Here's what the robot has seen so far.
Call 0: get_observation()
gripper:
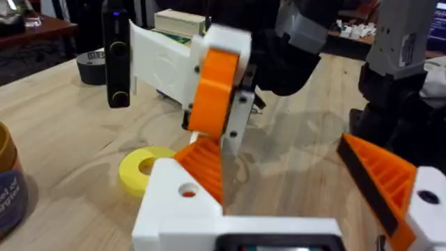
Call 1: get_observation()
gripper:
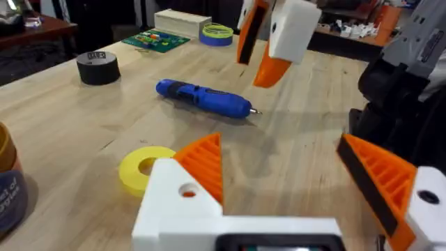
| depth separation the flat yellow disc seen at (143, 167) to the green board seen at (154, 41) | 18 inches |
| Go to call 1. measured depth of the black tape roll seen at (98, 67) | 22 inches |
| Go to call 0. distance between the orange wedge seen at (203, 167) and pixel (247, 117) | 4 inches |
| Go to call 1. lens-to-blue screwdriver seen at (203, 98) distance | 20 inches |
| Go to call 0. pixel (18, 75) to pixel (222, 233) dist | 117 inches |
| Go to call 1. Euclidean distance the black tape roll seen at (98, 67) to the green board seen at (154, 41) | 13 inches |
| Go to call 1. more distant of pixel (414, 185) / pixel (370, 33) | pixel (370, 33) |
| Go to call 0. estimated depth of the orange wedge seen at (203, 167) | 6 inches |
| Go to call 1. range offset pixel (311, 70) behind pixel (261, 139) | 11 inches |
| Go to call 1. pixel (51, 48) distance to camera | 114 inches |
